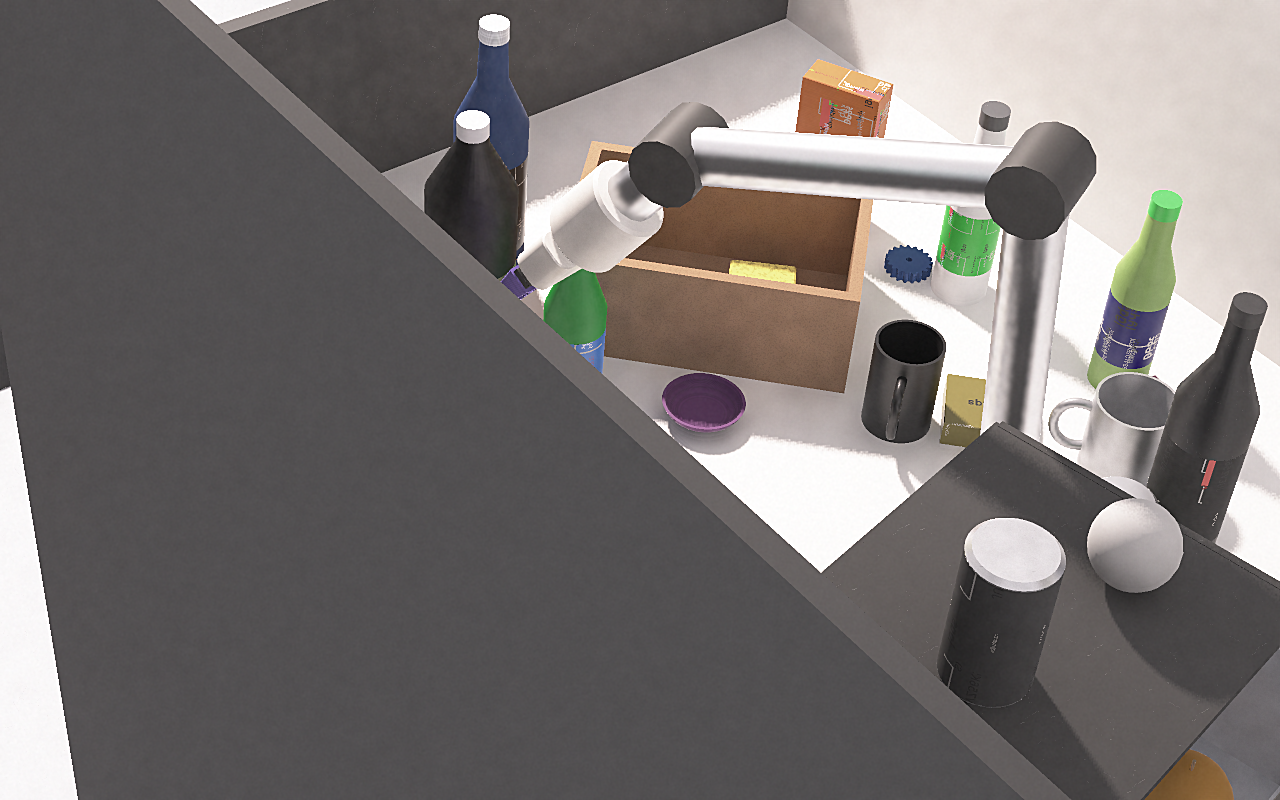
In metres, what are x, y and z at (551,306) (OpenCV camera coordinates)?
(-0.083, -0.088, 2.073)

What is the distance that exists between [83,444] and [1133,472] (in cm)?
102.7

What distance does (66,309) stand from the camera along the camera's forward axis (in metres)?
2.069

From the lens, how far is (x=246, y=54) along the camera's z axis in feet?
5.177

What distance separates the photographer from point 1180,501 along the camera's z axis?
2.011m

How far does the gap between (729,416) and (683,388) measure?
0.185 ft

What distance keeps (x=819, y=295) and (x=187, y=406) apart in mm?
627

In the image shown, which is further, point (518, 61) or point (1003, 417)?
point (518, 61)

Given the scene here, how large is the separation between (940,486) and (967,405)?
1.825ft

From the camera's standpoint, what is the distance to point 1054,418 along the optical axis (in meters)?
2.144

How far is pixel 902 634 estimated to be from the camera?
1531mm

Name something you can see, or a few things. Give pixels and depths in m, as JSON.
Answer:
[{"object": "bowl", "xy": [703, 402], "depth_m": 2.202}, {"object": "mug", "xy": [903, 381], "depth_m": 2.117}]

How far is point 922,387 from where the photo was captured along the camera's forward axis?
7.009 ft

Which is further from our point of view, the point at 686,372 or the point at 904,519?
the point at 686,372

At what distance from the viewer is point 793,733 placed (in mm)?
1287

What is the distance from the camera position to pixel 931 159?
1.658 meters

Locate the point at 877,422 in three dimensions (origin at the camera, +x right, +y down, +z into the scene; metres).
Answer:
(0.234, 0.022, 2.176)
